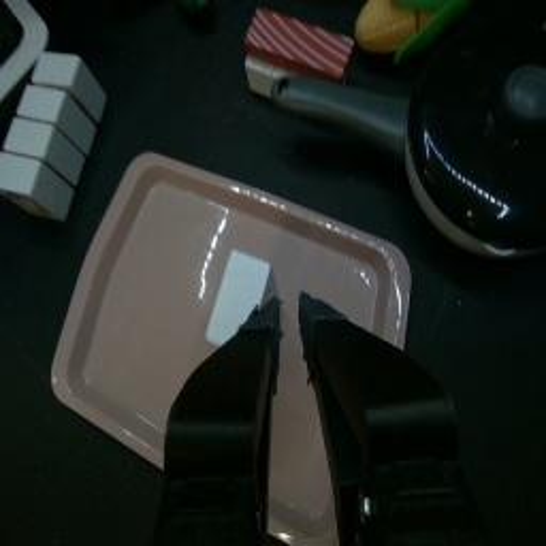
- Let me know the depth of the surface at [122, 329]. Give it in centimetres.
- 23.8 centimetres
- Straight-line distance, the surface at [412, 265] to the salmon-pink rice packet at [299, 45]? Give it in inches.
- 5.4 inches
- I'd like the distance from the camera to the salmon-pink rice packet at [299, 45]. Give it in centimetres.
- 23.4 centimetres
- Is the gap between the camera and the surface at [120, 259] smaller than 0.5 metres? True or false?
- true
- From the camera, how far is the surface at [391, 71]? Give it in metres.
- 0.253 metres
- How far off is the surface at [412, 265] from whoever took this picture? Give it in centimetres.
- 21.9 centimetres
